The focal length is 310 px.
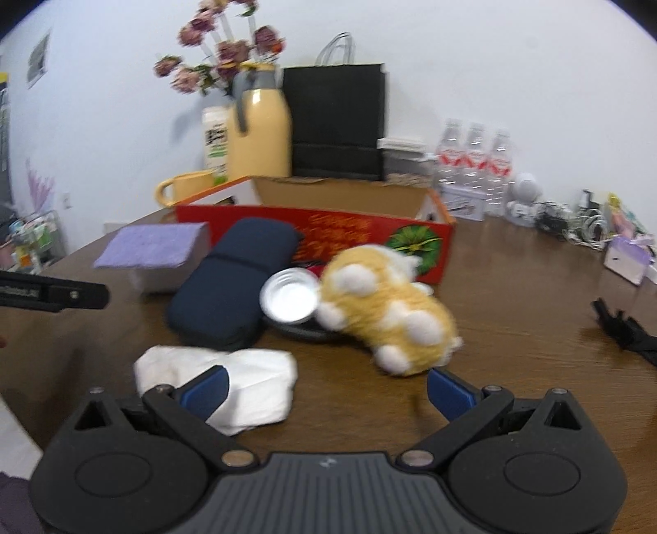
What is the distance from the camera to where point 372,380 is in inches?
7.78

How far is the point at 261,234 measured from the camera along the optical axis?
0.866 ft

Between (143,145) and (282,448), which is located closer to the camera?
(282,448)

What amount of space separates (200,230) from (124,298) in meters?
0.119

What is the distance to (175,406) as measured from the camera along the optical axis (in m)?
0.075

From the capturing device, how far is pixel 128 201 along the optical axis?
3.317 feet

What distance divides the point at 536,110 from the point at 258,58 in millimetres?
687

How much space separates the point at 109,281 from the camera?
30.7 cm

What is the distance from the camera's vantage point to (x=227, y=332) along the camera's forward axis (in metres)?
0.199

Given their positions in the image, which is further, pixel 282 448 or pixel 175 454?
pixel 282 448

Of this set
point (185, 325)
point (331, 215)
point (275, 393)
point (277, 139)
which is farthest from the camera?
point (277, 139)

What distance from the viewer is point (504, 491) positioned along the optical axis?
1.61 inches

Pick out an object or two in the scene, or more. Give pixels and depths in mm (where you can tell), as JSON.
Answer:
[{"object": "plush", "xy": [385, 304], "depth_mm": 188}, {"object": "lid", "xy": [291, 295], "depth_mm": 224}, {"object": "tissue", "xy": [233, 382]}]

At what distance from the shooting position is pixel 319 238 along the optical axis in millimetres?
317

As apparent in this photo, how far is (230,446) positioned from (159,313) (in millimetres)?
237

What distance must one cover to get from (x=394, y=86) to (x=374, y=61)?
0.282ft

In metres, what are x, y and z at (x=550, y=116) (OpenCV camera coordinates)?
(0.564, -0.460, 0.520)

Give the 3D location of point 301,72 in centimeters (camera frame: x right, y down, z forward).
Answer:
(-6.4, -52.4, 57.2)
